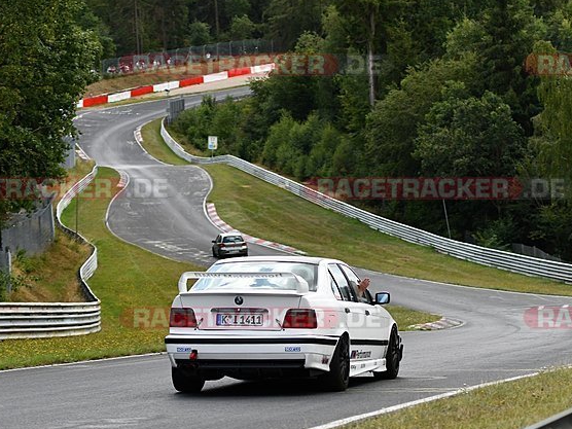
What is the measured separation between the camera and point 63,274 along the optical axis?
4839 cm

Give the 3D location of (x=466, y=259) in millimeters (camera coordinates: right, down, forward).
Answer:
(8934, 2242, 57866)

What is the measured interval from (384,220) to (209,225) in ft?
32.3

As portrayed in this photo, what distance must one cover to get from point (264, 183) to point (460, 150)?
16603 mm

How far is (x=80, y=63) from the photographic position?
1663 inches

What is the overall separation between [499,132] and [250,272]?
2210 inches

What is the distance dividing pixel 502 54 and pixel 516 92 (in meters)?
2.57

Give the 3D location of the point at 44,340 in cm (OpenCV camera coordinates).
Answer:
(-615, 320, 2945)

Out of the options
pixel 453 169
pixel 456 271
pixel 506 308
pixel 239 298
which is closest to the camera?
pixel 239 298

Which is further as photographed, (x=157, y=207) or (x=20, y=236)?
(x=157, y=207)

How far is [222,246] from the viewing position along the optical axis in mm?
53622

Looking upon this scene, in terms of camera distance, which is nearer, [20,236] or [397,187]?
[20,236]

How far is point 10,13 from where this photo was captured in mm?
31876

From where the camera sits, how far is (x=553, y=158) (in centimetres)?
6106

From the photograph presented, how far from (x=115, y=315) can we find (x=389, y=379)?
25.8 m

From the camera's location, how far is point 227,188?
252 ft

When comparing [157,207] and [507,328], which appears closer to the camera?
[507,328]

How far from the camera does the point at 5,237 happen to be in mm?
44126

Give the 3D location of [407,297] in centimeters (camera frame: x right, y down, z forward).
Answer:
(455, 311, 4354)

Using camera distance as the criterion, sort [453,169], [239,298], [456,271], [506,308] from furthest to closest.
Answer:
[453,169] → [456,271] → [506,308] → [239,298]

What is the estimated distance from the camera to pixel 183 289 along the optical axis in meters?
13.9

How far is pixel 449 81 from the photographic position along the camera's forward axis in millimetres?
73984

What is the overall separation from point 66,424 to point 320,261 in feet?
15.1
